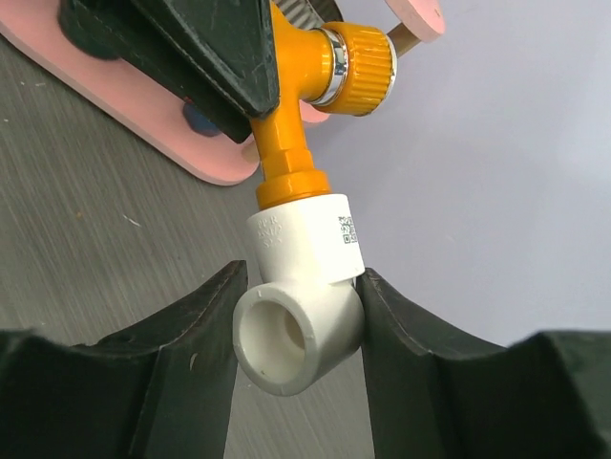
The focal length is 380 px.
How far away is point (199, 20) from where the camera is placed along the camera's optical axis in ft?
0.37

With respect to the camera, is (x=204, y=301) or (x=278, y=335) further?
(x=278, y=335)

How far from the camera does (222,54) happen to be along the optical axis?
116mm

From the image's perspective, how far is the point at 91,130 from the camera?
1.480 feet

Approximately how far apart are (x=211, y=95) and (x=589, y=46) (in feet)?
1.75

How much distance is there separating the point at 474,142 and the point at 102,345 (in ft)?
1.92

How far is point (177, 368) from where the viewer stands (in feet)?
0.23

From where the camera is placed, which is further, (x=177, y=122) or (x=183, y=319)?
(x=177, y=122)

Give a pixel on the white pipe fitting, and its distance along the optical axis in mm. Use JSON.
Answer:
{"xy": [301, 306], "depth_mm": 111}

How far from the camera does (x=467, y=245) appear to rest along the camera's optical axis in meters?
0.59

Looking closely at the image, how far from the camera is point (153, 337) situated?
76mm

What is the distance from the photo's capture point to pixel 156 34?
0.13 metres

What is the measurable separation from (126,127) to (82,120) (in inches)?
2.05

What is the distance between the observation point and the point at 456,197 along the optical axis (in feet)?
1.92

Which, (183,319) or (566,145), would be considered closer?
(183,319)

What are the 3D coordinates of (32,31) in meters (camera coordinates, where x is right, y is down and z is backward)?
(-0.309, -0.223, -0.418)

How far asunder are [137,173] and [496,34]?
1.703 feet

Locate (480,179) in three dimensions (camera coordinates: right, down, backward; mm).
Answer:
(261, -75, -560)
